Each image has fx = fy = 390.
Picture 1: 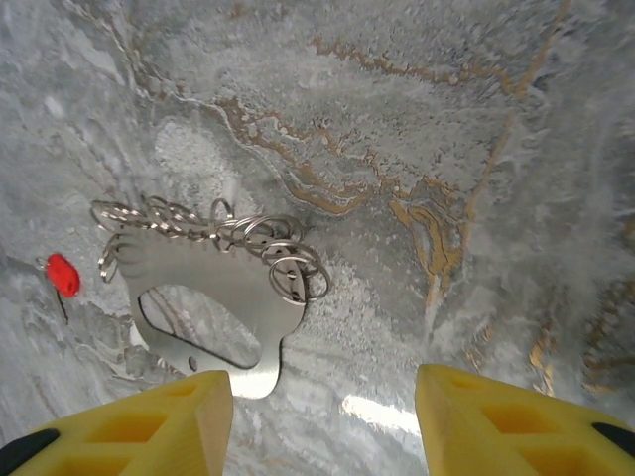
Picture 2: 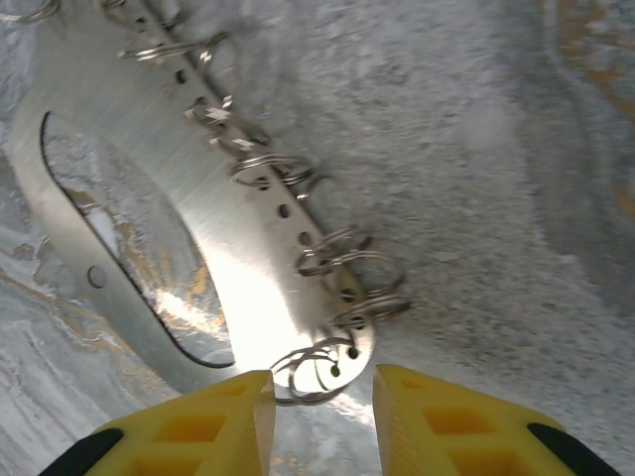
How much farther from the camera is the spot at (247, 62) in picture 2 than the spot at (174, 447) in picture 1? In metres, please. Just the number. 0.05
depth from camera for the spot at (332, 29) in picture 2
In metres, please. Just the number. 0.10
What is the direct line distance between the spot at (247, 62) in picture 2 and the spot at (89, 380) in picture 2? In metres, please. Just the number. 0.13
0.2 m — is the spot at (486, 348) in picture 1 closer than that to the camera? yes
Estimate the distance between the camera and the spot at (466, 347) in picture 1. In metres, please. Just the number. 0.12
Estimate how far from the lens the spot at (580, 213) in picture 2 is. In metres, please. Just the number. 0.10
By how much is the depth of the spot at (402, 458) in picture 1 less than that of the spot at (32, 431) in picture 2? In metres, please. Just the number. 0.02
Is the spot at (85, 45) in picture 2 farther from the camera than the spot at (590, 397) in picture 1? yes
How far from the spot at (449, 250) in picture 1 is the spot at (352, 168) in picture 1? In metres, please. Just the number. 0.04
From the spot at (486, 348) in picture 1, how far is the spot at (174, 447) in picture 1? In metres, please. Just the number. 0.09
